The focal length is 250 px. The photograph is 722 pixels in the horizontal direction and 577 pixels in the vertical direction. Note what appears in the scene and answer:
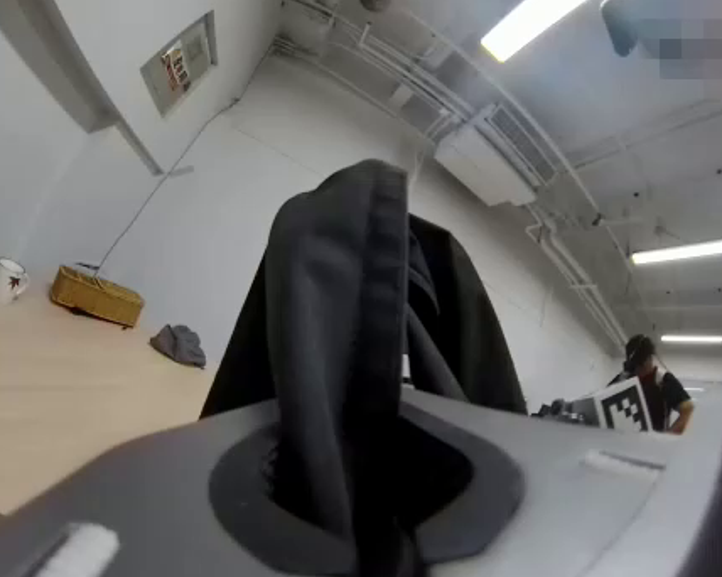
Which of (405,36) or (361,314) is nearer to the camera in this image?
(361,314)

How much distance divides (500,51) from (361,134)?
139.6 centimetres

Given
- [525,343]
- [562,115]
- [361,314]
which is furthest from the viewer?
[525,343]

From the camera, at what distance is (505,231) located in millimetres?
2880

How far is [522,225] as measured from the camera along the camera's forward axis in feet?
9.90

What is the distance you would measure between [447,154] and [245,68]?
1.97 m

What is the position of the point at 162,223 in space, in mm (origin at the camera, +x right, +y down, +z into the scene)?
(-1436, -447, 1498)

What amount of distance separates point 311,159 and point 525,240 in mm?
2877

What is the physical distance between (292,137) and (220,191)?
2.547ft

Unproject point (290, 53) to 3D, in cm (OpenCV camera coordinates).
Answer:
(-62.5, -216.2, 171.5)

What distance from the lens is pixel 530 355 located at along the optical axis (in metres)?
3.17

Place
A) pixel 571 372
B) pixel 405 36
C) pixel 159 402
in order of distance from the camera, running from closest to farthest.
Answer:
pixel 159 402 → pixel 405 36 → pixel 571 372

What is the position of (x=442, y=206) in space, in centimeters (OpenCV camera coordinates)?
(86.0, -84.1, 249.9)

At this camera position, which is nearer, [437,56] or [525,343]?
[437,56]

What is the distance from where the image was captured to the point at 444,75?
66.51 inches

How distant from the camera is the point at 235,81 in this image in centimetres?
151.7

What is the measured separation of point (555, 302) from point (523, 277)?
3.234 ft

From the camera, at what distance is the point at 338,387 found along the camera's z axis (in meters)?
0.09

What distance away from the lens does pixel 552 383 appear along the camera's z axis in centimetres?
345.2

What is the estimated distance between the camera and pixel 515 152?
180.2 cm

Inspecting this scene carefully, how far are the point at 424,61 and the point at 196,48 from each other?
1.71 meters

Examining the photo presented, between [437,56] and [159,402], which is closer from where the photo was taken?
[159,402]

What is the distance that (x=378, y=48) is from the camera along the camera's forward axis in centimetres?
152.6
